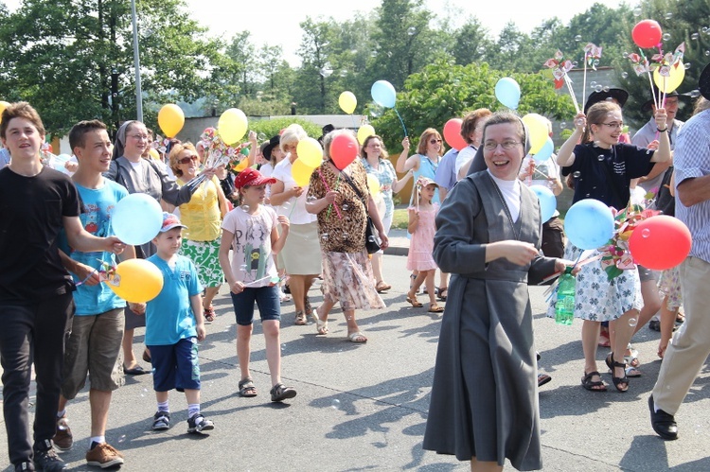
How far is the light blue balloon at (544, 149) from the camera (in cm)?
724.2
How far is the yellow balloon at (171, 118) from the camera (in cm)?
898.4
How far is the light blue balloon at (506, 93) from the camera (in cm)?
818.8
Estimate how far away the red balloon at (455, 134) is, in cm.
906.2
